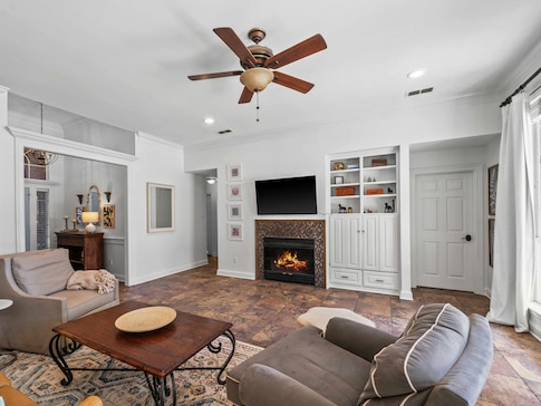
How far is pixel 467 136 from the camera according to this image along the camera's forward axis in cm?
389

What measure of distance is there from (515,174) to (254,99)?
3080 mm

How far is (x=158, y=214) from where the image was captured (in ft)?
17.2

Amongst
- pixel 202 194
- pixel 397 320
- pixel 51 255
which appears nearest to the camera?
pixel 51 255

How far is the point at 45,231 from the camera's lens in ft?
18.7

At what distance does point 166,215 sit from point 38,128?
2.64 metres

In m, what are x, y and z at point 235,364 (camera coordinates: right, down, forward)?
(-0.31, 1.38, 2.23)

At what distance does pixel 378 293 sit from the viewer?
4332 mm

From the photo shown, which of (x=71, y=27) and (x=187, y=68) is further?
(x=187, y=68)

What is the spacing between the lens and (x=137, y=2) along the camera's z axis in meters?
1.91

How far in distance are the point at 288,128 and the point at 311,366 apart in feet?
13.3

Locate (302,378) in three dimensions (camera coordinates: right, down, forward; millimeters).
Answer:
(159, 917, 1390)

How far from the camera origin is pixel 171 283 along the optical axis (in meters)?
4.70

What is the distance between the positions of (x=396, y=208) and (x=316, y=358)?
3285mm

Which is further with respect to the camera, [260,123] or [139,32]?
[260,123]

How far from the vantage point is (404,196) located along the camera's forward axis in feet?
13.7

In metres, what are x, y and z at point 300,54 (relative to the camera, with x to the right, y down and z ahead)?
(0.21, -1.13, 2.13)

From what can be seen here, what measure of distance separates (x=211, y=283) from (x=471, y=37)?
15.1 feet

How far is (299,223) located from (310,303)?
146cm

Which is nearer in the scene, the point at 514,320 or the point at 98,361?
the point at 98,361

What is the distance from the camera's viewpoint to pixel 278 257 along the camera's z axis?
199 inches

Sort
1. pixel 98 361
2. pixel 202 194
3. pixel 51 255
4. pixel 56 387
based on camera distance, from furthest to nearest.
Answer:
pixel 202 194, pixel 51 255, pixel 98 361, pixel 56 387

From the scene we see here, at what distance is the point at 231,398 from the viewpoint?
52.9 inches
